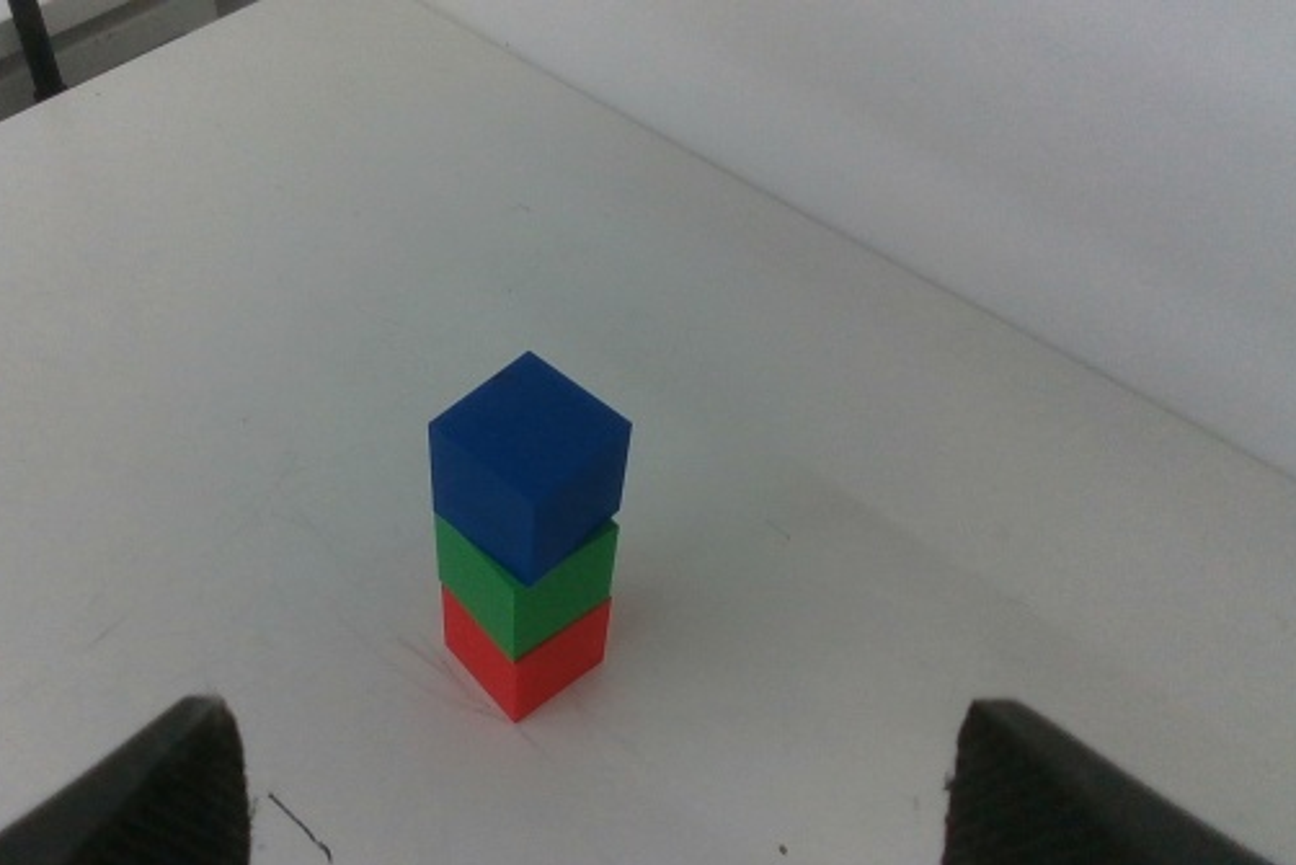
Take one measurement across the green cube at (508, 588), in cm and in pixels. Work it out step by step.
Real size ≈ 6.3 cm
Edges: (446, 588), (606, 590)
Size in the image = sqrt((606 - 446)^2 + (590 - 588)^2) = 160 px
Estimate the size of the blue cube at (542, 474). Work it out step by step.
Real size ≈ 6.9 cm
Edges: (456, 404), (602, 524)
Size in the image = sqrt((602 - 456)^2 + (524 - 404)^2) = 189 px
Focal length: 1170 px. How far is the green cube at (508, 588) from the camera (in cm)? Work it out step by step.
Distance = focal length * real size / size in the image = 1170 * 6.3 / 160 = 46.1 cm
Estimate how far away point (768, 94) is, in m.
0.70
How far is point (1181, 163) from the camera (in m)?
0.55
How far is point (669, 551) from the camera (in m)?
0.55
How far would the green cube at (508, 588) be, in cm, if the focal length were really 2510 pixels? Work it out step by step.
Distance = focal length * real size / size in the image = 2510 * 6.3 / 160 = 98.8 cm
